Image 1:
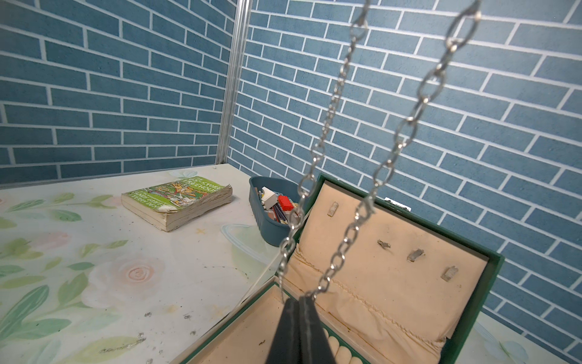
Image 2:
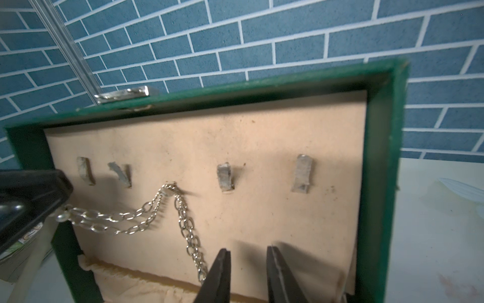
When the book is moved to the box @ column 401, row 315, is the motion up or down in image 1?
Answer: down
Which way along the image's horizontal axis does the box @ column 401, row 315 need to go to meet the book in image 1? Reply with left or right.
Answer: left
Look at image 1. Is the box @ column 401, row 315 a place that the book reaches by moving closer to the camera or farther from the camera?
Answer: closer
